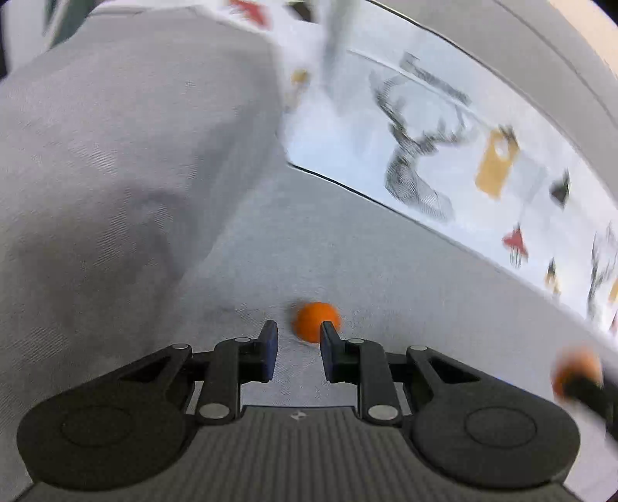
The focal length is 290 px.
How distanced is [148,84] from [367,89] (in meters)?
0.349

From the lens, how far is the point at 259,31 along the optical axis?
0.703ft

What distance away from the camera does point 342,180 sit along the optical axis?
360 mm

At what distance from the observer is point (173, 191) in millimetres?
153

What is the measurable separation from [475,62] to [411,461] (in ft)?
1.658

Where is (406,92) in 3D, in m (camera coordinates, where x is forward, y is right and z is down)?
(0.366, 0.161, -0.252)

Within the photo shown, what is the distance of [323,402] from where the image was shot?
0.708 ft

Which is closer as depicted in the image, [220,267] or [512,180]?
[220,267]

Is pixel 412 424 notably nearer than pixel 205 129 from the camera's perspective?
Yes

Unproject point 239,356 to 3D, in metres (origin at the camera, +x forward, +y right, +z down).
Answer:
(0.101, -0.023, 0.037)

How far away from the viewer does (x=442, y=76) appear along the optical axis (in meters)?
0.339

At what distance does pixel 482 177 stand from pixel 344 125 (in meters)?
0.245

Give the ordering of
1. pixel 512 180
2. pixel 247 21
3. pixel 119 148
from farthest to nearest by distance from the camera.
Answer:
pixel 512 180 > pixel 247 21 > pixel 119 148

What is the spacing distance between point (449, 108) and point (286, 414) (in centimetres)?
47.4

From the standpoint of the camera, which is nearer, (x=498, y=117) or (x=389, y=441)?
(x=389, y=441)

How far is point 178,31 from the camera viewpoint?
0.144m

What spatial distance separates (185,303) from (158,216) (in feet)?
0.323

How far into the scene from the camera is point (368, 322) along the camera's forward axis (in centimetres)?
26.7

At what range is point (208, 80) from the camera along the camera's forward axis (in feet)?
0.523

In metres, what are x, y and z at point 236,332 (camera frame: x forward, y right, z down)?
(0.228, -0.054, 0.061)

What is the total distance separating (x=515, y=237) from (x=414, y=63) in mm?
339

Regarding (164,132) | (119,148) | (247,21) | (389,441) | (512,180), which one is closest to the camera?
(389,441)

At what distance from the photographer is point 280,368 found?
221 millimetres
